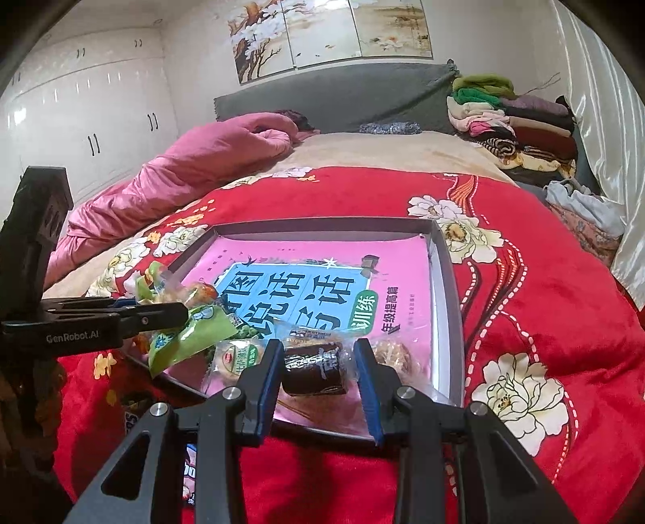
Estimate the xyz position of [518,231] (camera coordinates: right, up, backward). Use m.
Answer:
(0.266, 0.067, -0.247)

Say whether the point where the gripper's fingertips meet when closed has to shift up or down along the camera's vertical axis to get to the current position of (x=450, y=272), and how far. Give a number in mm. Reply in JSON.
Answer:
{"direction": "up", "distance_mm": 44}

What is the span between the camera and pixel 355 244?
0.917 ft

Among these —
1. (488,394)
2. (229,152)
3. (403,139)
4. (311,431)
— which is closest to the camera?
(311,431)

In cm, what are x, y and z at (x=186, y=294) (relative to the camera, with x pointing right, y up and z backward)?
(-11.5, -1.1, -19.1)

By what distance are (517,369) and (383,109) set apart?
1.966m

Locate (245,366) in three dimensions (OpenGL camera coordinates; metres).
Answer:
(-0.048, -0.054, -0.147)

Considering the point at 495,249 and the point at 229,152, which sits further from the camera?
the point at 229,152

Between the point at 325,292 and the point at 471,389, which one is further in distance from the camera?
the point at 325,292

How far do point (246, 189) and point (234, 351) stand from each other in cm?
46.5

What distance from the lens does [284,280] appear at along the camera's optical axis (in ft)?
0.822

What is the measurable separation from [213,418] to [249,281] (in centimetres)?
21.0

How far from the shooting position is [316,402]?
130 millimetres

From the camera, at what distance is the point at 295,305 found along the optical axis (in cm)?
21.9

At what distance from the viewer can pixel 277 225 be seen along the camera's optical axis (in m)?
0.313

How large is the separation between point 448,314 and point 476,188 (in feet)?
1.266

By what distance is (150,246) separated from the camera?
14.87 inches

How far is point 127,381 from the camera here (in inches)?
6.27

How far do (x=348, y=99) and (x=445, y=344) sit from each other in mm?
2034

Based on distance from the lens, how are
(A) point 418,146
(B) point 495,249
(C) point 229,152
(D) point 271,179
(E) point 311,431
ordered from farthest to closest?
(A) point 418,146 > (C) point 229,152 > (D) point 271,179 > (B) point 495,249 > (E) point 311,431

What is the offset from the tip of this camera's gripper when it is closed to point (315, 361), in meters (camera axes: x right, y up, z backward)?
(-0.003, 0.001, 0.022)

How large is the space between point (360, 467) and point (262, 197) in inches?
19.06

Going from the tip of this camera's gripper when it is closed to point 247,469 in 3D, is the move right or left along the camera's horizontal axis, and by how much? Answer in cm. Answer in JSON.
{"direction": "left", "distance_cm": 4.5}

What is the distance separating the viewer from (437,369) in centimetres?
14.3

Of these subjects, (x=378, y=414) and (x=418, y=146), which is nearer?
(x=378, y=414)

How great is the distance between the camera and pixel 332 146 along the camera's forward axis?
1.011 meters

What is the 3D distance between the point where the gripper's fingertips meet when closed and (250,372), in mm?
50
